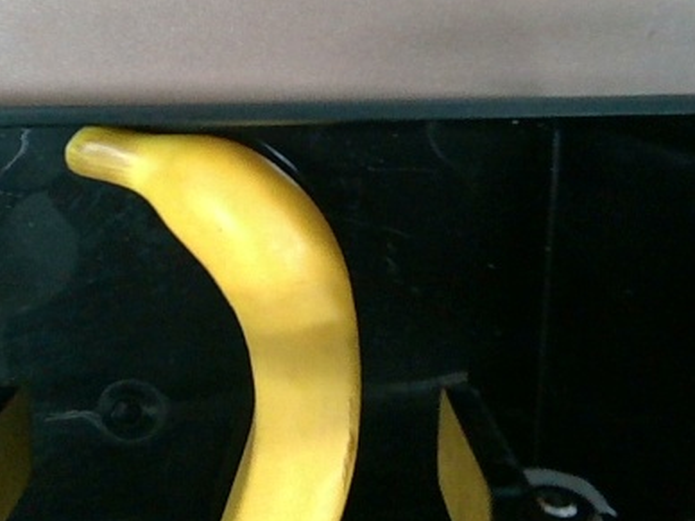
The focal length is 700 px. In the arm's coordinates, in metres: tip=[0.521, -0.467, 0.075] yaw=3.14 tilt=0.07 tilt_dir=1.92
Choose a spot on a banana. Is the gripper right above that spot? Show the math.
Banana: pixel (230, 204)
Going straight down, the gripper lands at: (239, 350)
Offset right in the picture ≈ -0.002 m
Offset up in the picture ≈ 0.044 m
Picture right, in the arm's axes = (cos(yaw), sin(yaw)) = (cos(3.14), sin(3.14)) = (-1.000, 0.002)
Picture up, in the arm's axes = (-sin(yaw), cos(yaw)) = (-0.002, -1.000)
Move = offset right × picture right + offset up × picture up = -0.002 × (-1.000, 0.002) + 0.044 × (-0.002, -1.000) = (0.002, -0.044) m
Goal = tip + move = (0.521, -0.467) + (0.002, -0.044) = (0.523, -0.511) m
Distance to move = √(0.002² + (-0.044)²) = 0.044 m
Lined up (within 0.02 m)? 0.044 ≥ 0.02, so no
